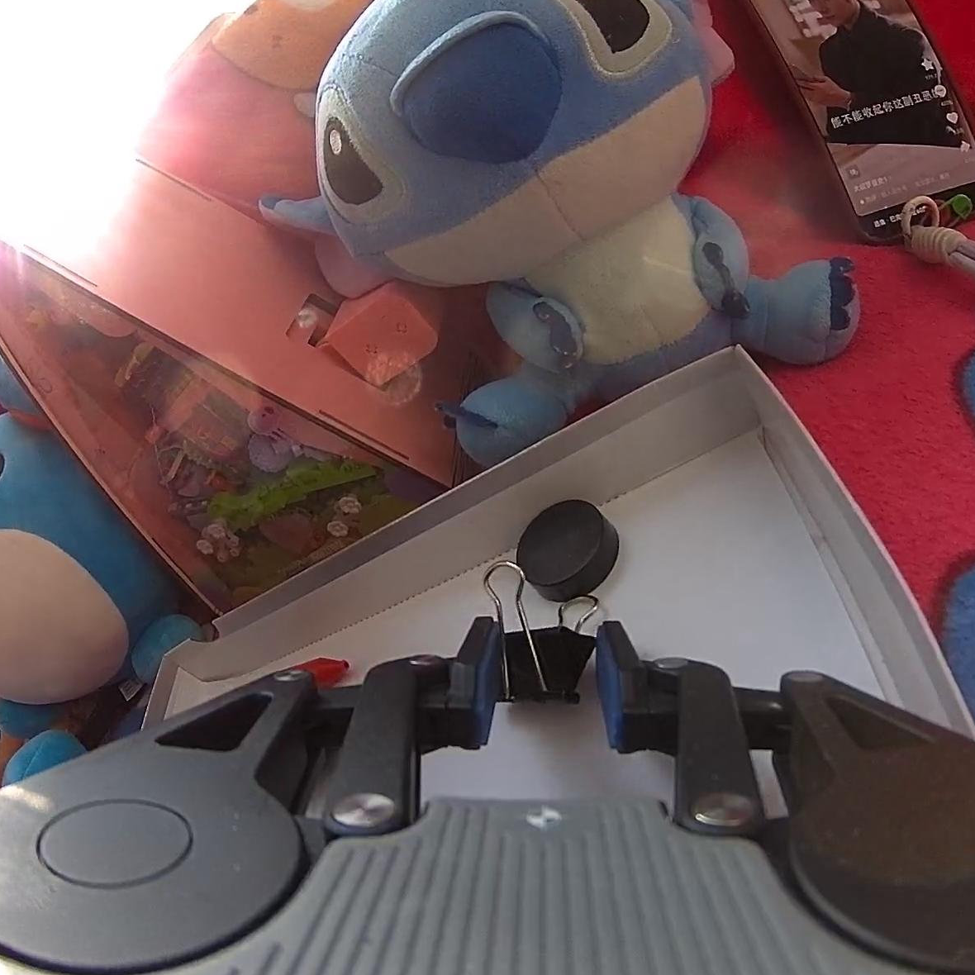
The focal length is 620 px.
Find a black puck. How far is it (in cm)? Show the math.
Location: (568, 550)
Edges: (532, 586), (603, 515)
Apparent size = √((603 − 532)² + (586 − 515)²) = 100 px
Physical size ≈ 3.1 cm
Distance = focal length × physical size ÷ apparent size = 620 × 3.1 ÷ 100 = 19.2 cm
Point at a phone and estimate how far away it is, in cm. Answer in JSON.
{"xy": [885, 100], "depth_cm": 19.8}
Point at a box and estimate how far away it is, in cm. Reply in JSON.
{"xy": [844, 505], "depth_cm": 12.5}
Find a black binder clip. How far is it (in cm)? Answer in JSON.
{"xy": [546, 662], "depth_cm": 15.3}
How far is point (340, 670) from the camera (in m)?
0.222
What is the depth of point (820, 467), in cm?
13.4
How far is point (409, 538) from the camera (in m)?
0.218
